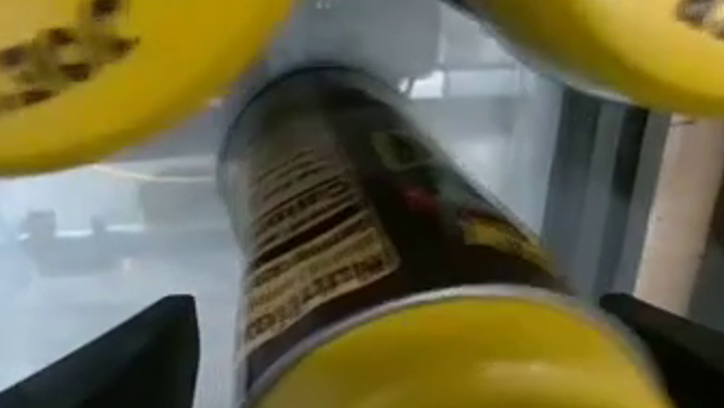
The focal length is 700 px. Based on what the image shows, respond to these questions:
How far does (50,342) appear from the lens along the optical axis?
0.581ft

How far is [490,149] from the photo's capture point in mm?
179

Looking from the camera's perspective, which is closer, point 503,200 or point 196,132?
point 196,132

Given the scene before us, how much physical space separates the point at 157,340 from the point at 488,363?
0.044 m

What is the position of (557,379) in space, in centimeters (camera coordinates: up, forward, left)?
(-1.6, 6.3, -1.7)

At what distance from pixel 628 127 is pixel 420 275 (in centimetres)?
12.8

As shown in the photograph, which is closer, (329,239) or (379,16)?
(329,239)

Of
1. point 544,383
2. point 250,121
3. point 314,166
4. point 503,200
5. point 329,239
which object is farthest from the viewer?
point 503,200

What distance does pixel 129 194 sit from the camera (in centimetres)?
16.5

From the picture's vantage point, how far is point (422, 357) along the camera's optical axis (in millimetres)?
63

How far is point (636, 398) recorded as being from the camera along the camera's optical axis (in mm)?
66

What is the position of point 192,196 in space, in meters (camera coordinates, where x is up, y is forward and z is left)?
(0.002, 0.169, 0.041)

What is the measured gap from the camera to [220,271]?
0.584 feet

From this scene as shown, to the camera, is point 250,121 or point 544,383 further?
point 250,121

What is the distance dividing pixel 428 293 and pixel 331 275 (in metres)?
0.012

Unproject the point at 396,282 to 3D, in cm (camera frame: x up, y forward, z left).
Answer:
(-0.8, 7.1, -0.3)

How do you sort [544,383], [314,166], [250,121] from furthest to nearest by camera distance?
[250,121] > [314,166] > [544,383]

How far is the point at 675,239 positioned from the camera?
0.663ft

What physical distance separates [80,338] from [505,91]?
0.410 ft

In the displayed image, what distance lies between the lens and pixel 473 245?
7.8 centimetres

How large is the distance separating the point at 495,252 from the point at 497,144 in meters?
0.105

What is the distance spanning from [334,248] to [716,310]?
0.167 m

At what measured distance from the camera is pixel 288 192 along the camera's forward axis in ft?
0.336
